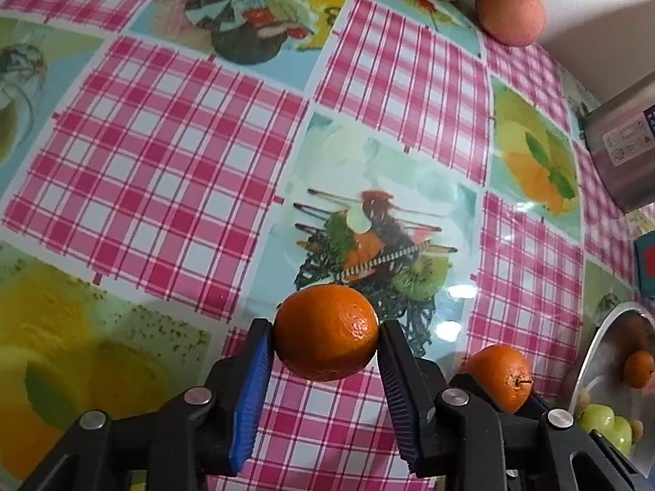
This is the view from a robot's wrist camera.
I'd like to know the distance between the tangerine at <326, 327> and the steel bowl at <599, 372>. Report lengths in inches. Roughly is fine. Answer in JSON. -> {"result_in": 11}
For the tangerine at <326, 327>, is its width over 0.9 inches? Answer in JSON. -> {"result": true}
How far back from the lens is the steel bowl at <599, 372> in inches? Roughly is fine. Answer in JSON. -> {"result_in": 9}
